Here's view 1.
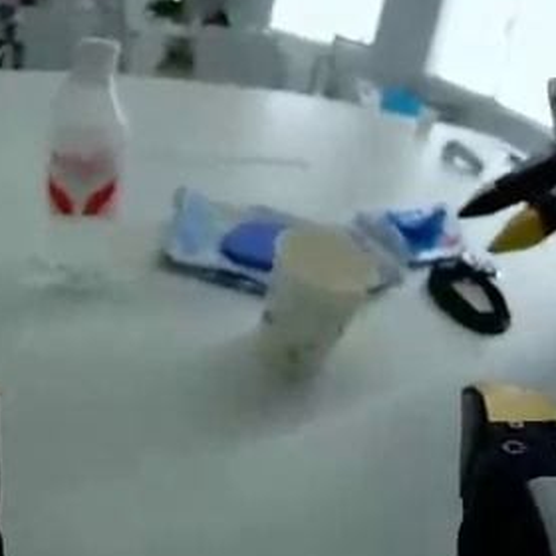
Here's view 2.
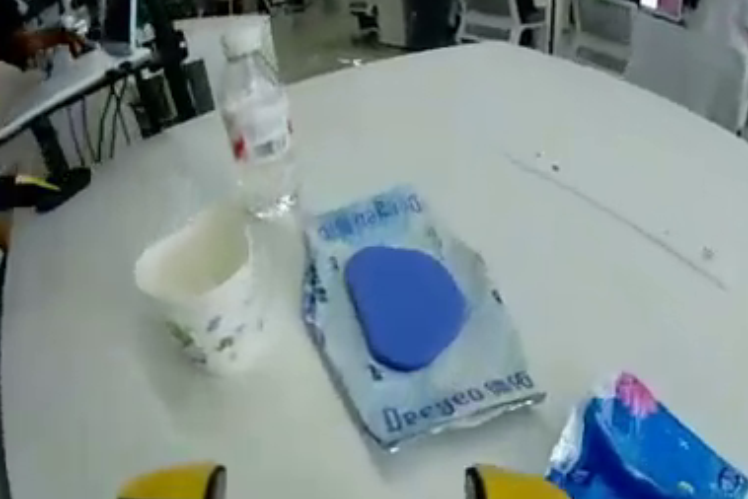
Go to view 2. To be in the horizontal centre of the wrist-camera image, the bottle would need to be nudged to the right.
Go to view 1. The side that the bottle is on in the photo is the left.
